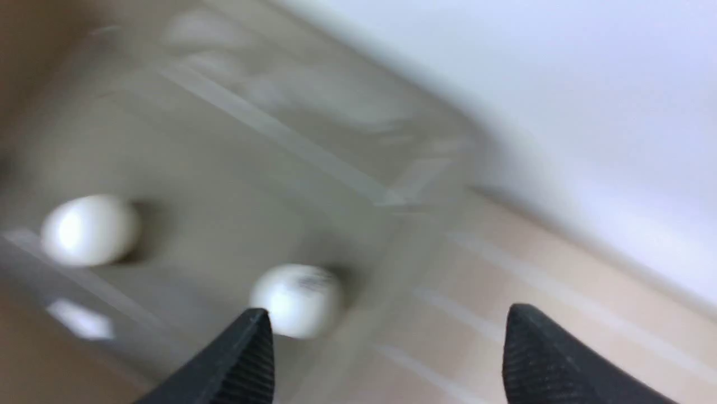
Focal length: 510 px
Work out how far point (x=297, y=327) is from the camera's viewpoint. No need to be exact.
Around 10 in.
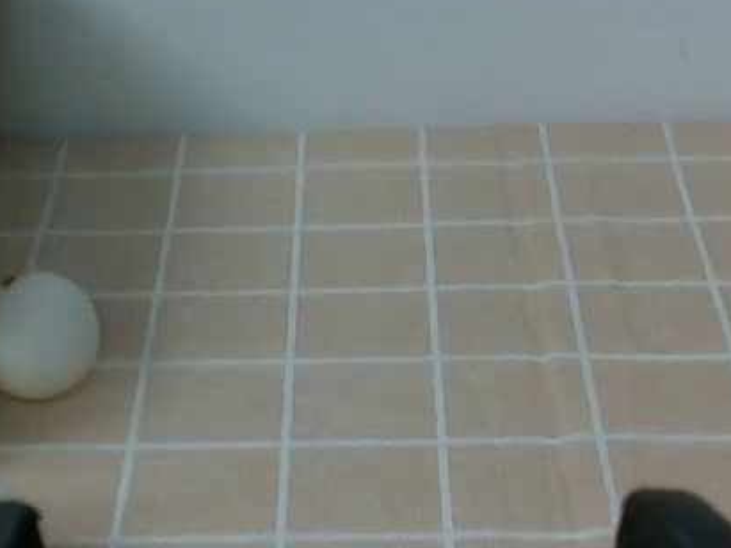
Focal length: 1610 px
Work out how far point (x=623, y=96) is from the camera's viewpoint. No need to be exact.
Around 26 in.
